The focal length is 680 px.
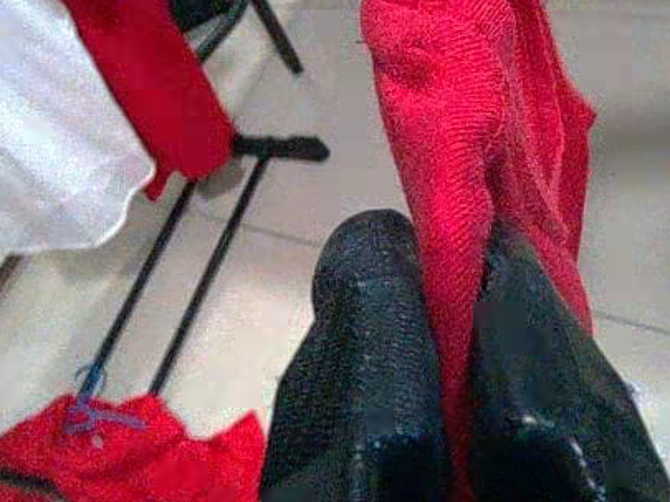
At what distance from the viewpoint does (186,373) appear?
1.075 metres

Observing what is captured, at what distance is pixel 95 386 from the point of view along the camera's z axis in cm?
112.8

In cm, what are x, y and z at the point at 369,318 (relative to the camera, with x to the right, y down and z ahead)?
(0.3, 0.6, 6.4)

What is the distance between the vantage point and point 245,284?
1.108 meters

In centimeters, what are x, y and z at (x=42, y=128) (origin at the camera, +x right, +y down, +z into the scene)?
(-37.5, -15.8, 87.8)

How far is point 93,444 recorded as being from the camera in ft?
3.360

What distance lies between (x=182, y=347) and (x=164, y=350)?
3.2 cm

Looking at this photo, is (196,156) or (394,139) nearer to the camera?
(394,139)

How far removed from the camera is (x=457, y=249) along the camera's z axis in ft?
0.215

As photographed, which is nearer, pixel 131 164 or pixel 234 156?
pixel 131 164

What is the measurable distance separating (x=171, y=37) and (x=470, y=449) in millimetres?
980

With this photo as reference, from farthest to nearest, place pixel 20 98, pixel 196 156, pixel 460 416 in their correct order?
pixel 196 156
pixel 20 98
pixel 460 416

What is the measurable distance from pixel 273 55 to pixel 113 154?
0.502 meters

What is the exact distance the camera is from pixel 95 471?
988 millimetres

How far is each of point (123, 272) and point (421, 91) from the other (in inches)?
47.86

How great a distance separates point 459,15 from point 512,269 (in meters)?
0.028

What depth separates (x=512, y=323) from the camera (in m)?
0.061

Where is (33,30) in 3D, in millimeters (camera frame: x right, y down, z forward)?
(-358, -262, 803)

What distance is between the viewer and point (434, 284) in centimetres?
6.6

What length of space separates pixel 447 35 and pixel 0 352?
4.440 ft

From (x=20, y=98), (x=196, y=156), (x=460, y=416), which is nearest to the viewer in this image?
(x=460, y=416)

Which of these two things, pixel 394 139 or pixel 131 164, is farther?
pixel 131 164

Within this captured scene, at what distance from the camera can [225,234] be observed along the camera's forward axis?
1.160 m
